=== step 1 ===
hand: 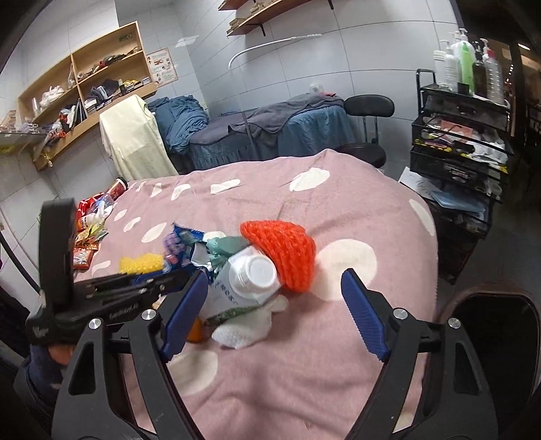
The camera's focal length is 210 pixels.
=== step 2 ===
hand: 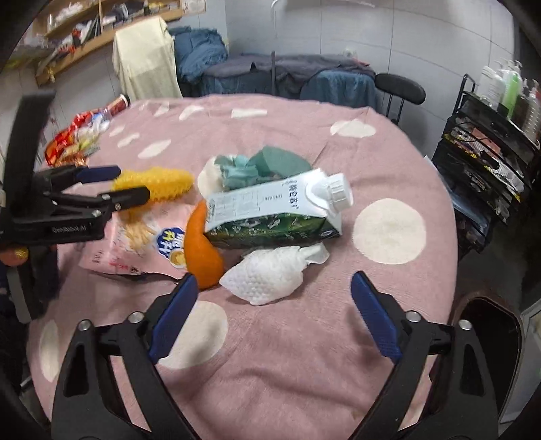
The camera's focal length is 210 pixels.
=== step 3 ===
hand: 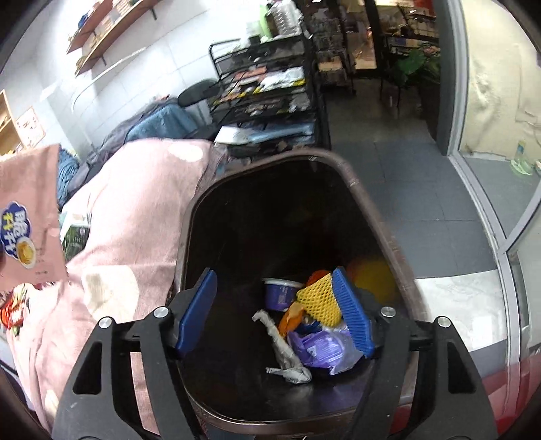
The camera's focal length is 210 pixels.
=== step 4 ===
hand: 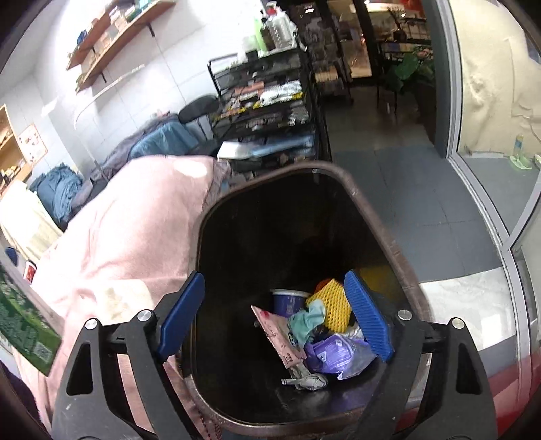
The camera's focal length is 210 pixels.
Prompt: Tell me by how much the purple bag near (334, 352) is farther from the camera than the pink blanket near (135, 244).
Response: 65 mm.

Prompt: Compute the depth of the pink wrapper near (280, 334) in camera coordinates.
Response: 262 mm.

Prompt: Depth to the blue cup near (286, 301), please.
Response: 396 mm.

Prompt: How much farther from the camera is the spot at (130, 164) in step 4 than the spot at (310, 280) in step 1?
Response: 239 mm.

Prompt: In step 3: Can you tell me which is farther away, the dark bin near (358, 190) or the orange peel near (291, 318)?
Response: The orange peel.

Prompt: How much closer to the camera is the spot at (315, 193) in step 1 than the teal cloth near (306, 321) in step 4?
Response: 51 mm.

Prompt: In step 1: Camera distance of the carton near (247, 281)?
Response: 144 mm.

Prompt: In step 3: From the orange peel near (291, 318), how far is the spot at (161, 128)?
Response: 1135 mm.

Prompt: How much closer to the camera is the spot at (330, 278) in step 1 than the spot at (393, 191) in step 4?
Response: 867 mm.

